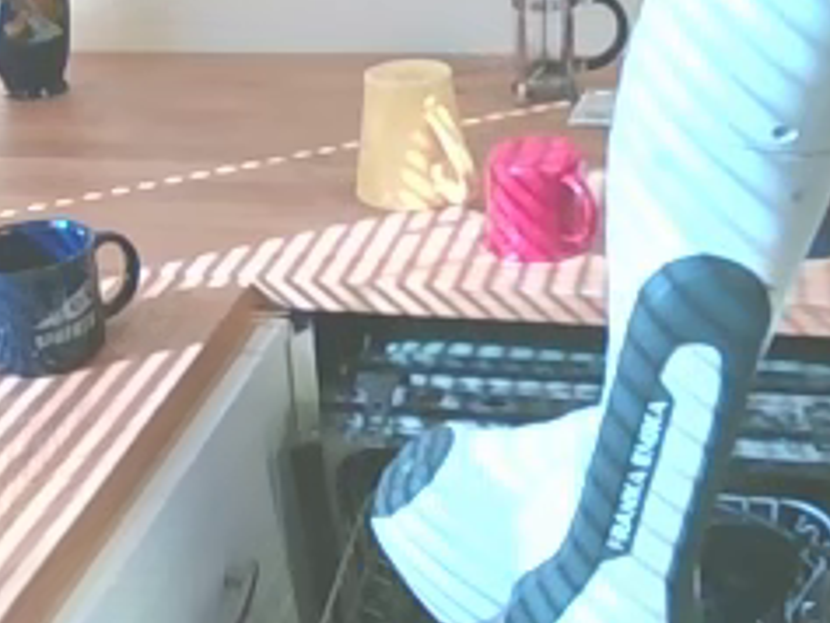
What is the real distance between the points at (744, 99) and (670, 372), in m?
0.126
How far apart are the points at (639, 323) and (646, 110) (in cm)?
9.7
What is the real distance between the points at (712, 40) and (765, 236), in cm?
9.2
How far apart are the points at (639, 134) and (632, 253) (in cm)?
5.5
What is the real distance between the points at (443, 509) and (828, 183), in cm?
27.6
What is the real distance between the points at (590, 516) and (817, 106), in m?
0.216
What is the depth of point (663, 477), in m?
0.645
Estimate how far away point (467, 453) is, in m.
0.781
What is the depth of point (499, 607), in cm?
78.7
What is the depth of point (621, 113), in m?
0.655
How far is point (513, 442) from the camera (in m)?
0.784
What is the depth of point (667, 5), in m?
0.623
